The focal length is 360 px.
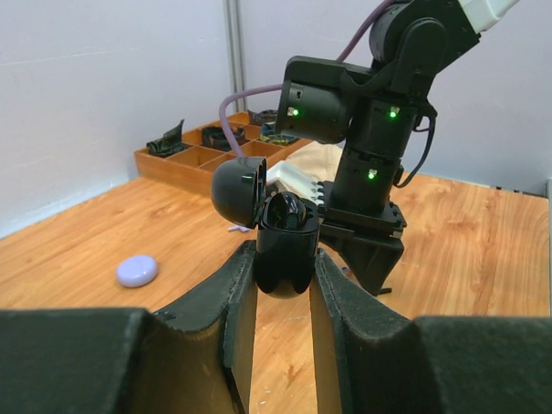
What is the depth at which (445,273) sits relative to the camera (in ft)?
1.44

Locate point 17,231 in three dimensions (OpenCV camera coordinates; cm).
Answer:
(-40.8, 3.8, 56.8)

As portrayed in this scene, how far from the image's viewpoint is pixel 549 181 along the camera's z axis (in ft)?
2.13

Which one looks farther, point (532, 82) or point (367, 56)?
point (367, 56)

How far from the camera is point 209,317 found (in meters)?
0.07

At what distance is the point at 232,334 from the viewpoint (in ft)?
0.27

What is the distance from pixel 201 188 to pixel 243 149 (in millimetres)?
138

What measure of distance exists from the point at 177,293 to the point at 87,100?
0.42 metres

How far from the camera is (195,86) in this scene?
844 millimetres

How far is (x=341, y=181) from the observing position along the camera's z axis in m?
0.35

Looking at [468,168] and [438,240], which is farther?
[468,168]

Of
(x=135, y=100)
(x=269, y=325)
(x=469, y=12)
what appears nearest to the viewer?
(x=469, y=12)

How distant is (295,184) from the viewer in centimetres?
35.4

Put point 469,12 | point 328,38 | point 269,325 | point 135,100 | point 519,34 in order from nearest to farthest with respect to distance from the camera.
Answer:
point 469,12, point 269,325, point 519,34, point 135,100, point 328,38

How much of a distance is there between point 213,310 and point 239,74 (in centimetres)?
93.8

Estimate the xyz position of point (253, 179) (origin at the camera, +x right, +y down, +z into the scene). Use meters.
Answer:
(-0.007, -0.009, 0.113)

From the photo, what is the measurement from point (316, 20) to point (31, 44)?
1.765 feet

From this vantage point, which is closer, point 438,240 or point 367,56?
point 438,240

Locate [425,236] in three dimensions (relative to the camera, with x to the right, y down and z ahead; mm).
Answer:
(217, 43, 511)

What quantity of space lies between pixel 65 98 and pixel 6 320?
694 mm

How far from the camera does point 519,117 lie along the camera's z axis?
641 mm

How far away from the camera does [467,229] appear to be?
0.52 m

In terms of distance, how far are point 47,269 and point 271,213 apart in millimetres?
482
